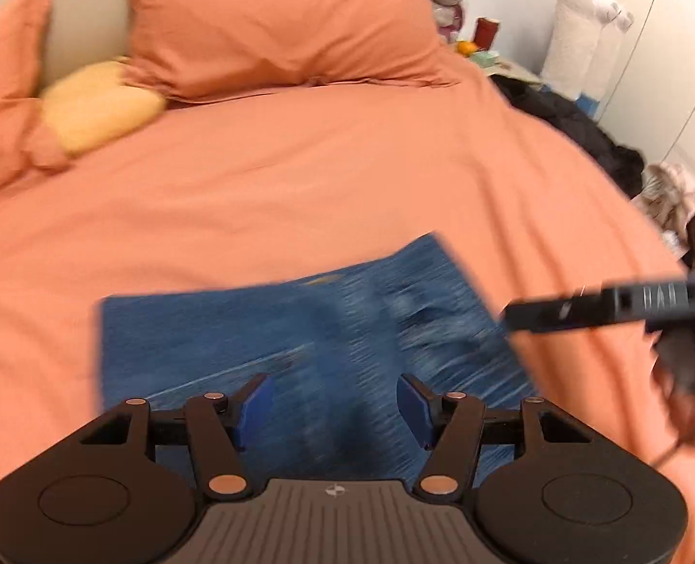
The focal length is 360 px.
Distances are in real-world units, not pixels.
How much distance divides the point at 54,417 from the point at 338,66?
731 mm

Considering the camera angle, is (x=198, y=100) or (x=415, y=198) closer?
(x=415, y=198)

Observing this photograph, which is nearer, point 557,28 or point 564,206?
point 564,206

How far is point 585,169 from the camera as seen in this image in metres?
0.602

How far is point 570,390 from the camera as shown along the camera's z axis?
30.0cm

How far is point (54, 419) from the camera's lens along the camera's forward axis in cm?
20.8

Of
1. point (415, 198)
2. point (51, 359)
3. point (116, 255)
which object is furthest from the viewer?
point (415, 198)

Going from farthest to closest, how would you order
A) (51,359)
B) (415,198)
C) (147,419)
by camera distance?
(415,198), (51,359), (147,419)

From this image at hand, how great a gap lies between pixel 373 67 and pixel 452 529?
78.0 cm

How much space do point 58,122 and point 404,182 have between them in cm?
56.6

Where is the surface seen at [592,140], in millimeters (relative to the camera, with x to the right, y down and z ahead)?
(759, -446, 858)

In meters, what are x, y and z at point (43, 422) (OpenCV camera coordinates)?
(-0.256, 0.116, 0.203)

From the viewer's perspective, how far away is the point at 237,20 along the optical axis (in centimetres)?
52.3

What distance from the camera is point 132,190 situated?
38.5 cm

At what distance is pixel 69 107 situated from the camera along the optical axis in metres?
0.421

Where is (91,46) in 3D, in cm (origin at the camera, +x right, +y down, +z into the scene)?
(-53.3, -51.1, 49.0)

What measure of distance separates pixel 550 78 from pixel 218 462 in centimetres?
171.0

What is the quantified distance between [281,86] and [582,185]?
0.607m

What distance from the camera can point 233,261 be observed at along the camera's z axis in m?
0.338

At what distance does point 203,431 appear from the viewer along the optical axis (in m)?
0.077

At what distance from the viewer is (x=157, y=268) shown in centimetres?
31.8

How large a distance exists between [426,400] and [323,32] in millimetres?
735

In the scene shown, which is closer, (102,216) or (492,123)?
(102,216)
